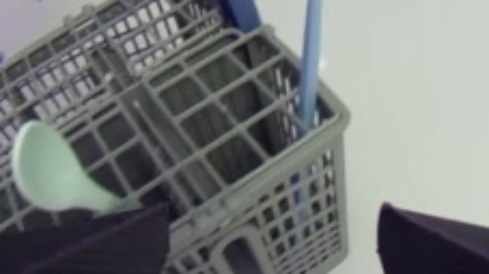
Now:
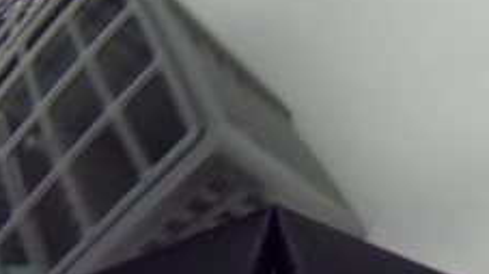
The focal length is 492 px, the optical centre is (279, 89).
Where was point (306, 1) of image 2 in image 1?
hidden
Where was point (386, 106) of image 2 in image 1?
[362, 189]
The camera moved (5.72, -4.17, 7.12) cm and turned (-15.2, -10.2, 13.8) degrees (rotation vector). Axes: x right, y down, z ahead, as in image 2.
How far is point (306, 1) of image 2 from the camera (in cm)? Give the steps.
Same point in image 1: hidden, so can't triangulate
Depth by eye ≈ 24.6 cm
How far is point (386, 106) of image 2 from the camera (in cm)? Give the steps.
Same point in image 1: (362, 189)
Lens distortion: small
Without the rotation = (362, 189) rotated by (15.2, 10.2, -13.8) degrees = (461, 25)
Shift in y = 25 - 106 = -81 px
Pixels from centre = 25 - 89 = -64 px
Depth = (focal length * move down - pixels from centre * move ahead) / shift = (492 * (-4.17) - (-64) * 7.12) / (-81) = (-2051.64 - (-455.68)) / (-81) = -1595.96 / (-81) = 19.7 cm
